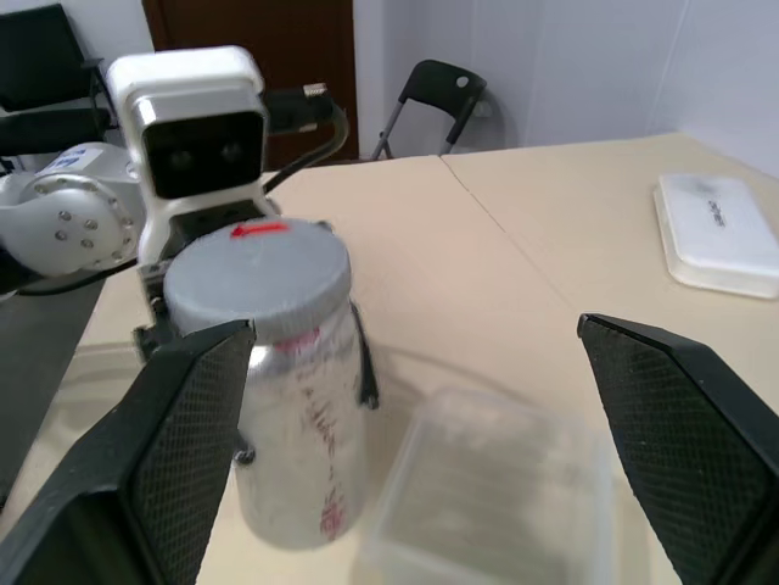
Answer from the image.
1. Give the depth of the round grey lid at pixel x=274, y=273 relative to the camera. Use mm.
137mm
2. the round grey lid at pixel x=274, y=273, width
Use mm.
52mm
